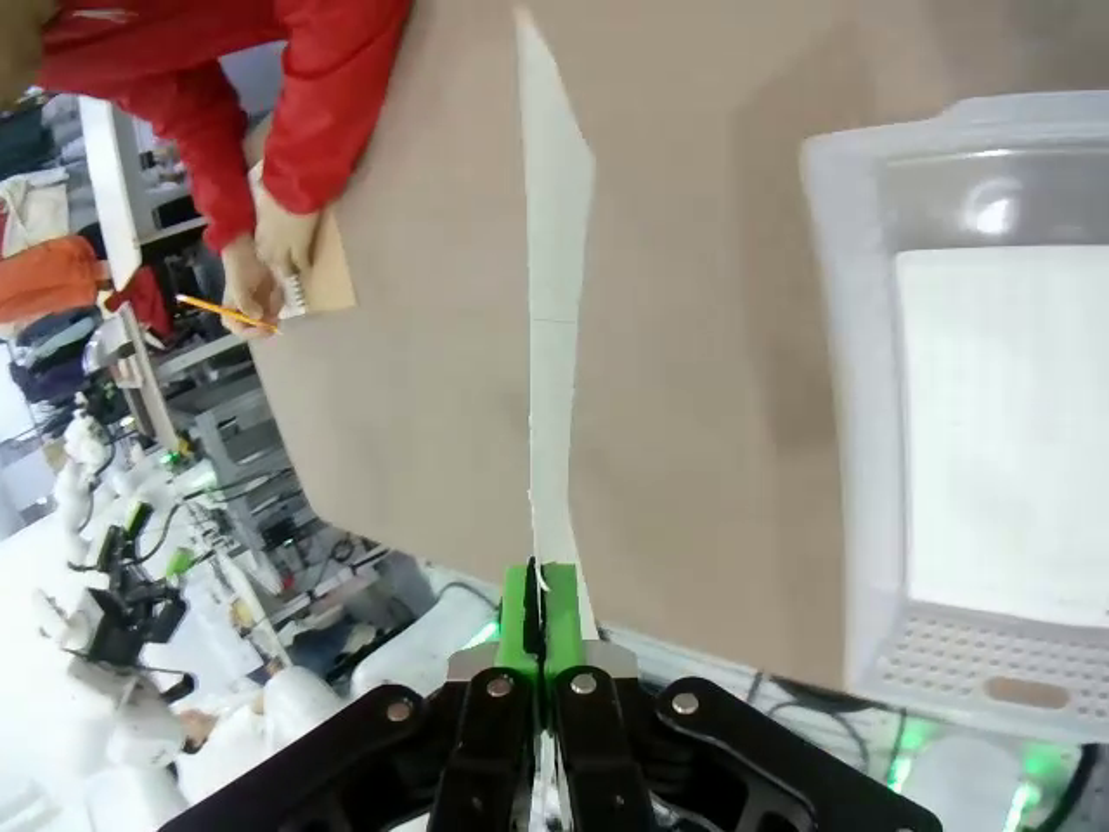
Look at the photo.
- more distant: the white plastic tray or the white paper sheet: the white paper sheet
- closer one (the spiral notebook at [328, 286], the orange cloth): the spiral notebook
